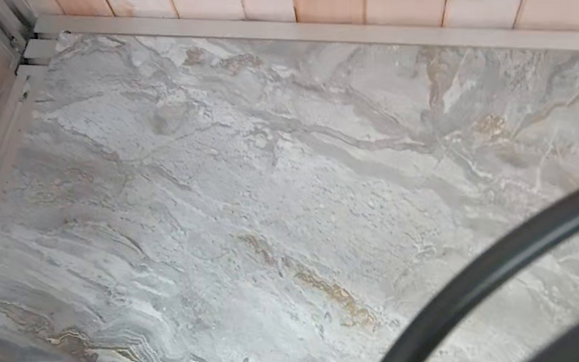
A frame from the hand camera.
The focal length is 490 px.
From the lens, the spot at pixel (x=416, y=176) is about 15.0 in away.
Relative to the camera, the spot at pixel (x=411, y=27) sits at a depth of 18.3 in.
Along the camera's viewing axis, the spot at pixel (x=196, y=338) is 13.8 in out.
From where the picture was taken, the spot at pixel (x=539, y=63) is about 16.2 in away.
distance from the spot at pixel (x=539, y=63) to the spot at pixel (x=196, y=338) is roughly 13.5 in
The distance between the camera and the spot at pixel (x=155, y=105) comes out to 17.9 in.
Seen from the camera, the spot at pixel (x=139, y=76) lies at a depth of 18.6 in.
